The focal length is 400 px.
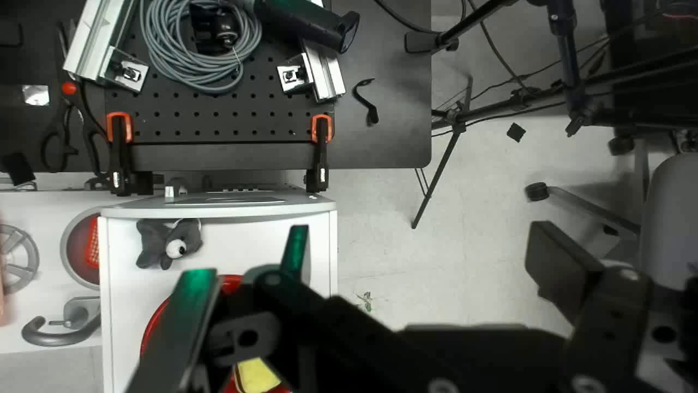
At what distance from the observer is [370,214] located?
4.287 ft

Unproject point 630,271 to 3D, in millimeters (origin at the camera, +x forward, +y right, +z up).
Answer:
(116, 82, -22)

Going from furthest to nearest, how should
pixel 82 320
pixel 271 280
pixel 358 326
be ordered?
pixel 82 320 > pixel 271 280 > pixel 358 326

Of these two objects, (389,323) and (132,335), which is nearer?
(132,335)

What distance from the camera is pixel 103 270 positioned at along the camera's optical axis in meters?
0.421

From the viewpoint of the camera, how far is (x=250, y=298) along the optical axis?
111mm

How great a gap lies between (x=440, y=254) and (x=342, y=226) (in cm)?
36.1

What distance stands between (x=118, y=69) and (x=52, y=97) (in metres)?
0.096

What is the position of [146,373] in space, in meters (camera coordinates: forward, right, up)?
(0.081, -0.041, -0.036)

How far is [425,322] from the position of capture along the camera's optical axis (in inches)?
54.08

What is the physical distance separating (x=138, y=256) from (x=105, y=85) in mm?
234

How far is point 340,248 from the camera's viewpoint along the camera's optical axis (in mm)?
1282

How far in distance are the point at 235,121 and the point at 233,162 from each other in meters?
0.056

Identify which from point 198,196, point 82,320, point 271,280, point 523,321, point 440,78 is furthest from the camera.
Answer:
point 523,321

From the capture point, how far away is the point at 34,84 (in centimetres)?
50.8

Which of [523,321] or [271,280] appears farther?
[523,321]

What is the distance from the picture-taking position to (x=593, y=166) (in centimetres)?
144.0

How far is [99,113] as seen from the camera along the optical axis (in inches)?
20.51

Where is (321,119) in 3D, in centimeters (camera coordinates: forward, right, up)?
(55.7, -3.7, 10.7)

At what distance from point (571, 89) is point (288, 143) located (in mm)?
375

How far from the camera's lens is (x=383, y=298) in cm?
133.9

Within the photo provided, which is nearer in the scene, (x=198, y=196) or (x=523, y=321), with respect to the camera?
(x=198, y=196)

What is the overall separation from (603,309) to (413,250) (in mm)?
1275
